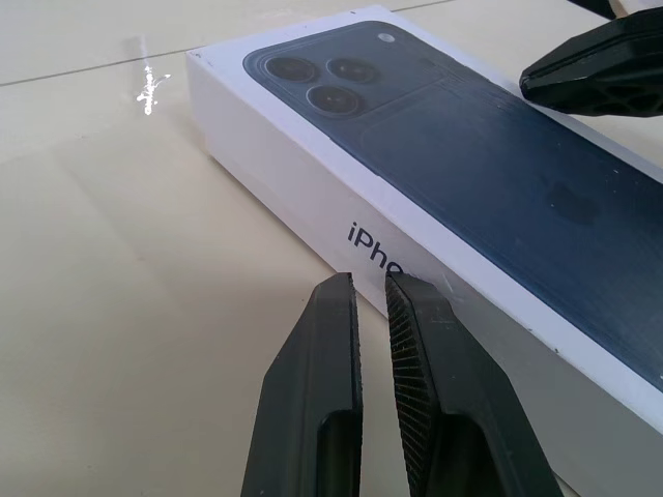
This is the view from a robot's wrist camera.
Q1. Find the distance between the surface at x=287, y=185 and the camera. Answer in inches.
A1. approximately 4.7 in

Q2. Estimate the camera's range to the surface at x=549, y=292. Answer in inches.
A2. approximately 3.6 in

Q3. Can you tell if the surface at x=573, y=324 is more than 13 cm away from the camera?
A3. no

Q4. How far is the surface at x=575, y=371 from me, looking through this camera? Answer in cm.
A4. approximately 8.1 cm

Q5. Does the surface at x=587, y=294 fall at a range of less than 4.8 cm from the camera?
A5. no

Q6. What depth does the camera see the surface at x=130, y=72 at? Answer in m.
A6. approximately 0.187 m

